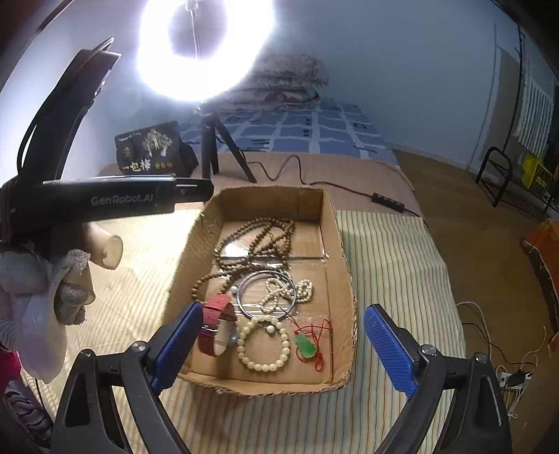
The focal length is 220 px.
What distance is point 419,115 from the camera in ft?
3.892

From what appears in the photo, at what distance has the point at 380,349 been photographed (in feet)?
0.299

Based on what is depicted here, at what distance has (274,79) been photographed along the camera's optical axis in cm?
84.9

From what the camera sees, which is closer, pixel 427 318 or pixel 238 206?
pixel 427 318

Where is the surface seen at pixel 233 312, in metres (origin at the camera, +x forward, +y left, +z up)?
(0.217, 0.051, -0.074)

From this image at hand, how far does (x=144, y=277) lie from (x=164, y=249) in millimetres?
60

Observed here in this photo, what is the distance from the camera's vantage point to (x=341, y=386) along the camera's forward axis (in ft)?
0.445

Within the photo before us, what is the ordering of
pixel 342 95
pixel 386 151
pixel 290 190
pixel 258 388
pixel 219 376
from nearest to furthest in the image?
pixel 258 388
pixel 219 376
pixel 290 190
pixel 386 151
pixel 342 95

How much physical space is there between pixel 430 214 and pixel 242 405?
3.741 ft

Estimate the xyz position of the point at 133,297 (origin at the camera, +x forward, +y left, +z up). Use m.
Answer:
(0.256, 0.220, -0.081)

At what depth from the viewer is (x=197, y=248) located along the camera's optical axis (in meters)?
0.261

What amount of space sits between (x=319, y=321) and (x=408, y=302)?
0.415 feet

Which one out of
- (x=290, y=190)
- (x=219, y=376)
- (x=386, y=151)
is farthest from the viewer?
(x=386, y=151)

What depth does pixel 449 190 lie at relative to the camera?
42.51 inches

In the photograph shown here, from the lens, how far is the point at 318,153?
0.574 meters

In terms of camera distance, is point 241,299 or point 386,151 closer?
point 241,299

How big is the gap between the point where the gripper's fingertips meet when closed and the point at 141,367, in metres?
0.090

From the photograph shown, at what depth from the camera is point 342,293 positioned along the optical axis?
0.699 feet

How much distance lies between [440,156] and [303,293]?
1923 millimetres

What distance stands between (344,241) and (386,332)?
9.47 inches

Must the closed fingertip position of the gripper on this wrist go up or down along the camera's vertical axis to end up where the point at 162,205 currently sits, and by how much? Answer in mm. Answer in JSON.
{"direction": "up", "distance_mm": 57}

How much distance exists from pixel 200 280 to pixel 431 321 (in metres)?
0.304

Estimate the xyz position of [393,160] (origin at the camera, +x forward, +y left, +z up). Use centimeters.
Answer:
(55.9, -34.2, 25.3)

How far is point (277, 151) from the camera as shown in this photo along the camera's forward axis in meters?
0.584

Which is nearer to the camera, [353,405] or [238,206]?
[353,405]

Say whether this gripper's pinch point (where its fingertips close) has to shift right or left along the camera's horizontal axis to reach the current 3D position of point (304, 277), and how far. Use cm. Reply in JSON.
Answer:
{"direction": "right", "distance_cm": 2.9}

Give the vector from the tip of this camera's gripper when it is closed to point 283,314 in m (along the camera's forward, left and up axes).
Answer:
(0.106, -0.002, -0.045)
